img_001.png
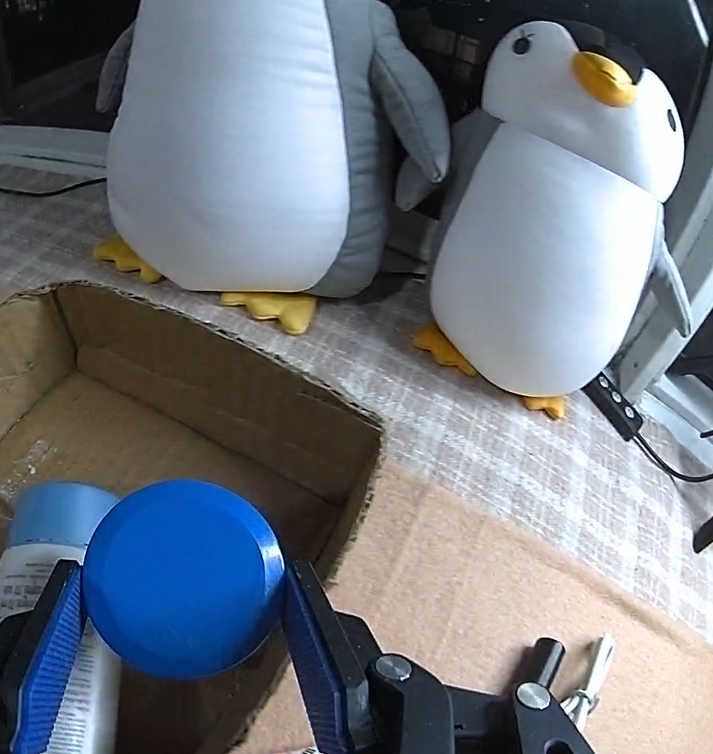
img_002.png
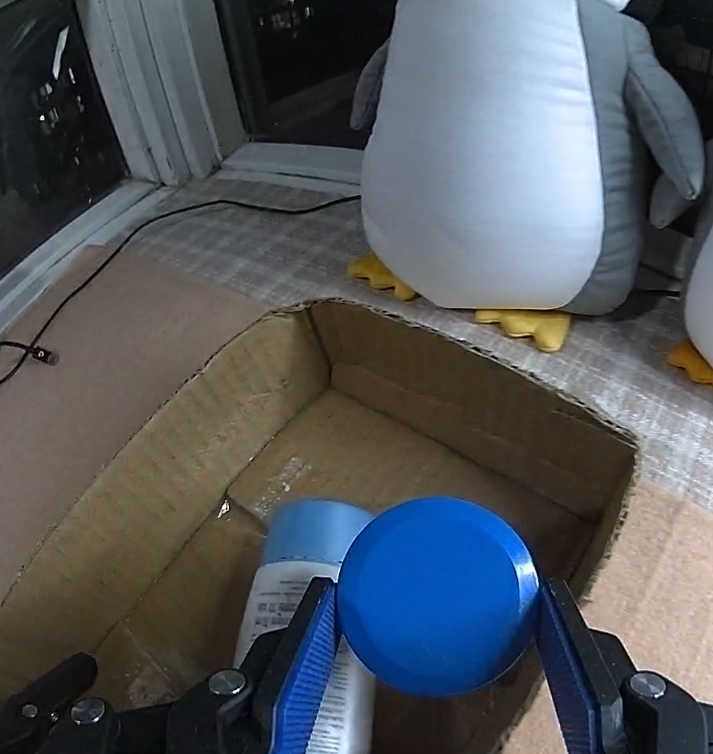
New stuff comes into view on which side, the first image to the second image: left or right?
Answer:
left
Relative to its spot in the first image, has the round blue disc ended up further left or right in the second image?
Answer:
right
